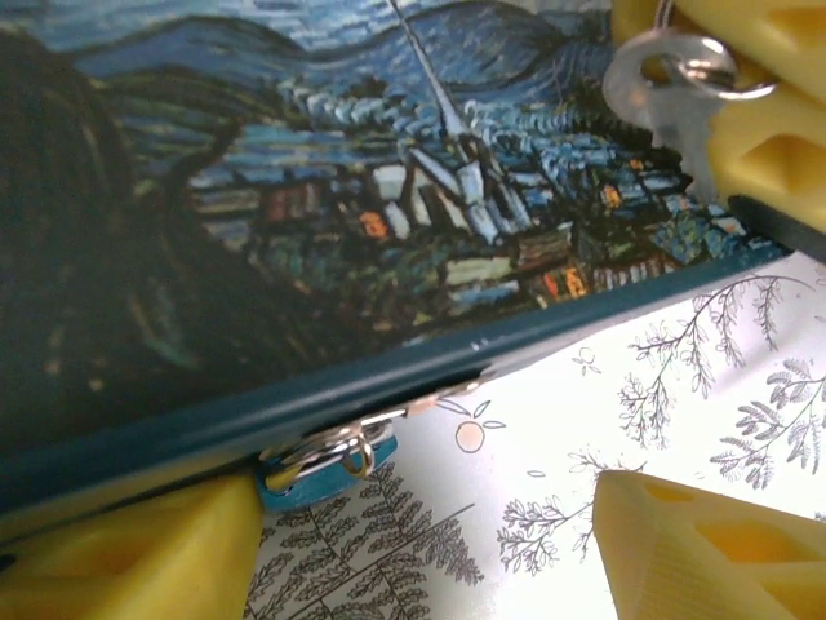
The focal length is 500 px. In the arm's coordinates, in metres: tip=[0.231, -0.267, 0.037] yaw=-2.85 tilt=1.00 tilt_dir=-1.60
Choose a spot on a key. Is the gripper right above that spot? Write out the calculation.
Key: pixel (671, 103)
Where the gripper would land: (382, 507)
Offset right in the picture ≈ 0.002 m
Offset up in the picture ≈ 0.038 m
Picture right, in the arm's axes = (cos(yaw), sin(yaw)) = (cos(-2.85), sin(-2.85)) = (-0.958, -0.287)
Picture up, in the arm's axes = (-sin(yaw), cos(yaw)) = (0.287, -0.958)
Move = offset right * picture right + offset up * picture up = 0.002 * (-0.958, -0.287) + 0.038 * (0.287, -0.958) = (0.009, -0.037) m
Goal = tip + move = (0.231, -0.267) + (0.009, -0.037) = (0.240, -0.304) m
Length of the move = sqrt(0.009^2 + (-0.037)^2) = 0.038 m
Lined up (within 0.02 m)? 0.038 >= 0.02, so no
